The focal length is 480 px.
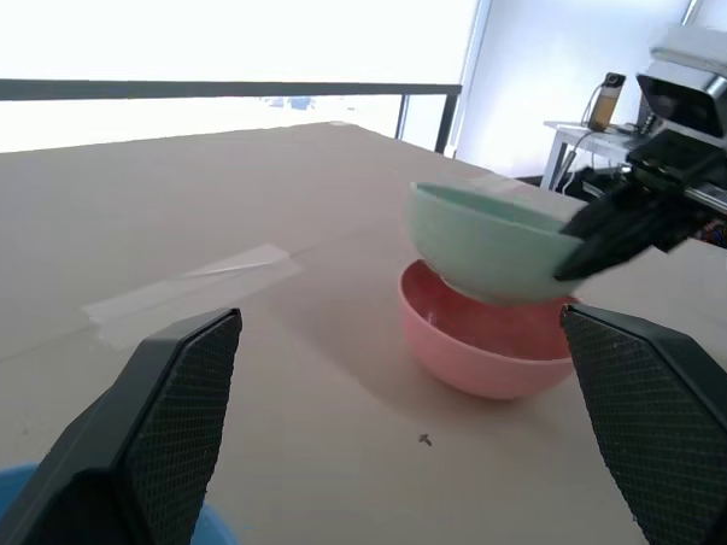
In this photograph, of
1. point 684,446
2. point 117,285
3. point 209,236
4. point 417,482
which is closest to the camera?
point 684,446

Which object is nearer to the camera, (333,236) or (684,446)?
(684,446)

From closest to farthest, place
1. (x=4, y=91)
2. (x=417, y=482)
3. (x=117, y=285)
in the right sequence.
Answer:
(x=417, y=482) → (x=117, y=285) → (x=4, y=91)

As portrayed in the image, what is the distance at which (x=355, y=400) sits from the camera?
282 mm

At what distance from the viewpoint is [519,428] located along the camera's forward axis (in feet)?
0.91

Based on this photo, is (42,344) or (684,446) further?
(42,344)

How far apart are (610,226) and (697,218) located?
43 millimetres

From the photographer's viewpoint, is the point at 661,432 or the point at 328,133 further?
the point at 328,133

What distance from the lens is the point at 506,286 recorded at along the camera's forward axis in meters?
0.28

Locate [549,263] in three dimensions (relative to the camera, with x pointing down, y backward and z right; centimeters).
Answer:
(-0.5, -26.3, 10.3)

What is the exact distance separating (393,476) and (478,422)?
0.218ft

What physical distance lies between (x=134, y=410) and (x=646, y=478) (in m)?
0.08

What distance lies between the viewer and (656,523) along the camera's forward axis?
0.232 feet

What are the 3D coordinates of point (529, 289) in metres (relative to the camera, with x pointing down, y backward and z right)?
(0.010, -0.279, 0.097)

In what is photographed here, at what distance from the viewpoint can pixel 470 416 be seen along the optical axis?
0.924ft

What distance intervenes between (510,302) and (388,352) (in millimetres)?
87

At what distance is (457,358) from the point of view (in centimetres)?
27.4

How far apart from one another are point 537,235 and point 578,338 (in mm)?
170

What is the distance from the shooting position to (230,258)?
42.1cm

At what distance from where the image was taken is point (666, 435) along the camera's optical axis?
0.07 metres

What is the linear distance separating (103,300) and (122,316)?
1.05 inches

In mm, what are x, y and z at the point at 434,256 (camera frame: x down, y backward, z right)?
(-10, -294, 44)

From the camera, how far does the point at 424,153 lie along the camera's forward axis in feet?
2.77
